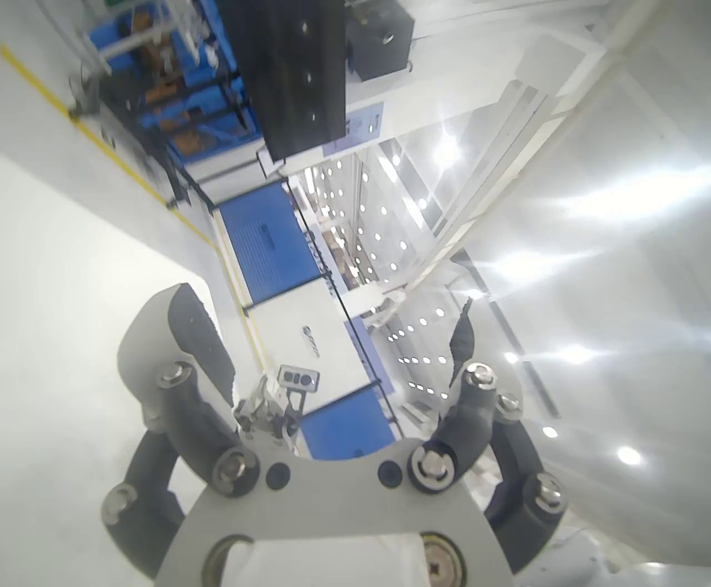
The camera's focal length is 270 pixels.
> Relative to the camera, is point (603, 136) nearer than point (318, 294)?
no
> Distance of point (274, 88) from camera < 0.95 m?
no
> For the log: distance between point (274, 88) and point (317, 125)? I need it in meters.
0.57 m
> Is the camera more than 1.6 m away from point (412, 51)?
yes
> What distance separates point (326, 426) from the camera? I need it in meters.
3.07 m
